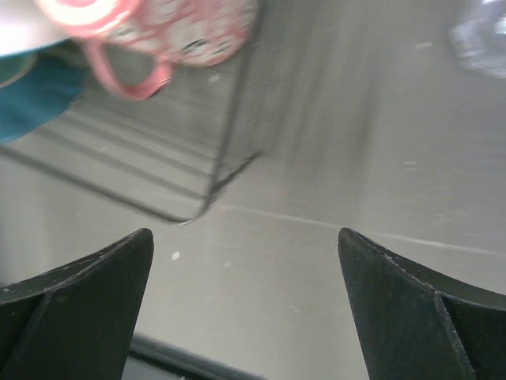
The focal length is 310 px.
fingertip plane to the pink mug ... 10.1 cm
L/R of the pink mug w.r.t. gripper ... Left
